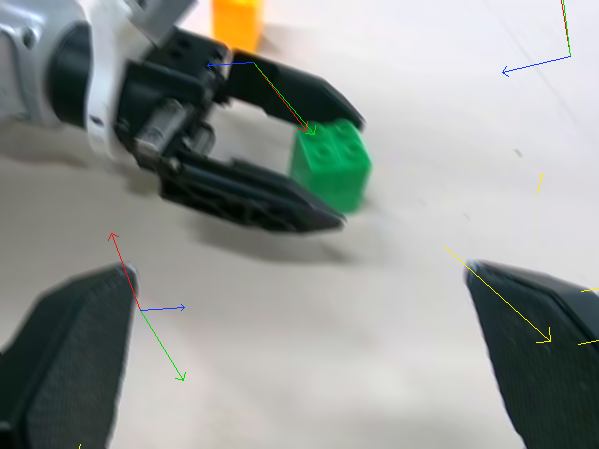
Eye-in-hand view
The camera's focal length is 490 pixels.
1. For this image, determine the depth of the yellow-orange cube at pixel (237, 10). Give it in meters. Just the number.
0.309
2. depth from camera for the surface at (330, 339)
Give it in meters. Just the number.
0.209
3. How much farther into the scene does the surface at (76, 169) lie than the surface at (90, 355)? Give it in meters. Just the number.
0.176
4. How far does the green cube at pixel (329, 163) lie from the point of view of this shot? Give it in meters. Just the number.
0.226
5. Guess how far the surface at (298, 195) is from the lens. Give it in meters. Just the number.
0.205
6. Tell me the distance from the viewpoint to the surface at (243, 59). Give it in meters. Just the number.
0.246
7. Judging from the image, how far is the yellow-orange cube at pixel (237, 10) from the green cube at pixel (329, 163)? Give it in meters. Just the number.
0.147
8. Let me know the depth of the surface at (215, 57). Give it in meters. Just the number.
0.222
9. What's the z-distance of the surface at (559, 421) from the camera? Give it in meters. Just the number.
0.076
